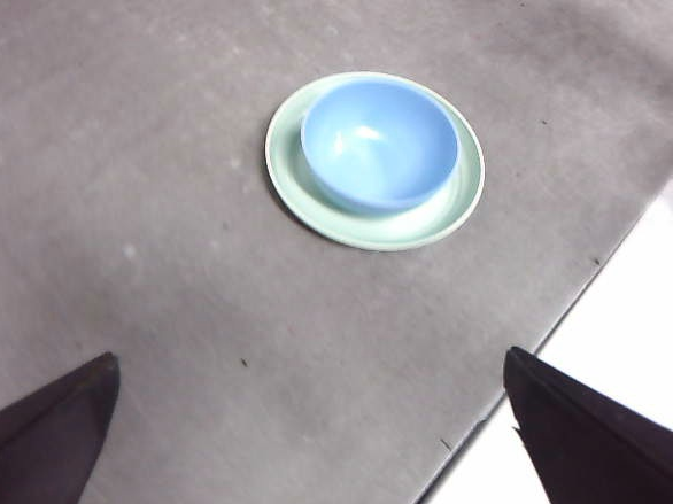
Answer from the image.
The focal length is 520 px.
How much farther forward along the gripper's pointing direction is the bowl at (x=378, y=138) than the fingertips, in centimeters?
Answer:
~39.5 cm.
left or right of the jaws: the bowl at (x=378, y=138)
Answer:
Right.
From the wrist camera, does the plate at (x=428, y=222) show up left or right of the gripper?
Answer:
Right.
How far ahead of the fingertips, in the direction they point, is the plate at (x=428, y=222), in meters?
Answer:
~0.343 m.
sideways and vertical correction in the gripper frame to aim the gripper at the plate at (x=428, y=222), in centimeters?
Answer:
10.3 cm right, 8.0 cm down.
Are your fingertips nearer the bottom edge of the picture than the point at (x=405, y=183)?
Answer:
Yes.
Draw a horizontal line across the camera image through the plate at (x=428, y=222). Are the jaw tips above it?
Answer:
No.
